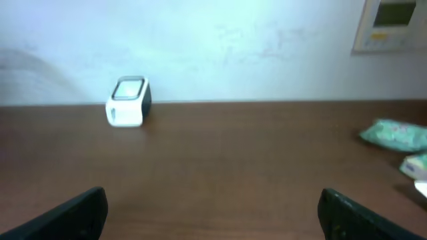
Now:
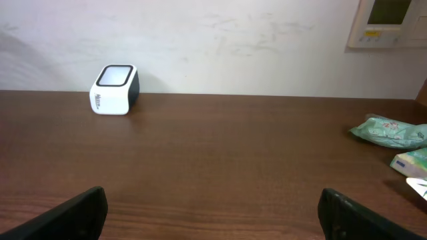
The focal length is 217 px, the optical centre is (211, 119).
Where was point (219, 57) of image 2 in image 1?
[227, 66]
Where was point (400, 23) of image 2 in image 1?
[406, 24]
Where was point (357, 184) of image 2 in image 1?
[366, 189]
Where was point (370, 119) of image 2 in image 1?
[378, 124]
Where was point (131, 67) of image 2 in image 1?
[143, 80]
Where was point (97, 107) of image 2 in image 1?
[113, 120]
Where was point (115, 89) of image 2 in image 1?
[129, 102]
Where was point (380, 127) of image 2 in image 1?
[388, 131]
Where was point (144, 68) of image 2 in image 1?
[155, 79]
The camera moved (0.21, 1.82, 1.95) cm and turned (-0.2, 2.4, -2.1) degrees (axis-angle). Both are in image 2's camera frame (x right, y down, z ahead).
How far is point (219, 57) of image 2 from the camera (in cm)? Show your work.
Match in image 1: (227, 66)
Lens distortion: small
Corrected for the turn = (227, 66) rotated by (0.2, -2.4, 2.1) degrees = (220, 66)
Disparity in y = 66 - 57 = 9 px, too small to triangulate
Depth: about 58.3 cm
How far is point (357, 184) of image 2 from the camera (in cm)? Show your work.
Match in image 1: (366, 189)
Lens distortion: small
Corrected for the turn = (366, 189) rotated by (0.2, -2.4, 2.1) degrees = (350, 192)
Disparity in y = 192 - 184 = 8 px, too small to triangulate
Depth: about 33.0 cm
